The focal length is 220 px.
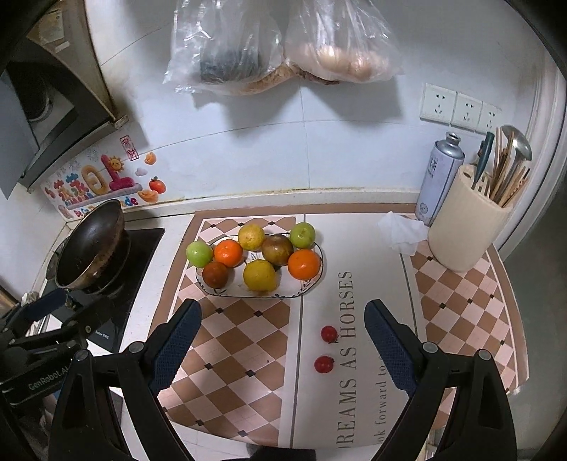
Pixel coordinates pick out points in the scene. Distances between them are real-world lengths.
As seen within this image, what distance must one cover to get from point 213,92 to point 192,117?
9.8cm

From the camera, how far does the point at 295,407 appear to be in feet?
0.926

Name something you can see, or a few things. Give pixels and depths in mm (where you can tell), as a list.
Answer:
- hanging bags (276, 44)
- fruit plate (248, 292): 424 mm

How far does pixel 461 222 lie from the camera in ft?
1.047

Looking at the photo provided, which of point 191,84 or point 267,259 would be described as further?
point 267,259

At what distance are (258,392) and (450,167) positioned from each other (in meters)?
0.569

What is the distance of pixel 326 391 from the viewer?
294 mm

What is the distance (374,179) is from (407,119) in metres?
0.181

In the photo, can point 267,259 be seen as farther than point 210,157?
No

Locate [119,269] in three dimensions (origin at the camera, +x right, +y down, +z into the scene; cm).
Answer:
(-42.2, 7.4, 45.1)

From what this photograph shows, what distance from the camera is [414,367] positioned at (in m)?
0.058

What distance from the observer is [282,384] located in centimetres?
31.2

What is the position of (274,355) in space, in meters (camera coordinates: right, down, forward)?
(-0.014, 0.201, 0.348)

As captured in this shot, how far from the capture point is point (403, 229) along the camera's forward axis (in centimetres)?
46.3

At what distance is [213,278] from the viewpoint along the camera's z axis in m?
0.408

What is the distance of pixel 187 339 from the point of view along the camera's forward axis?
0.091 m

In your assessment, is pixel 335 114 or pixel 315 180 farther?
pixel 315 180

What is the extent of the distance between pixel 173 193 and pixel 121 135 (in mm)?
246
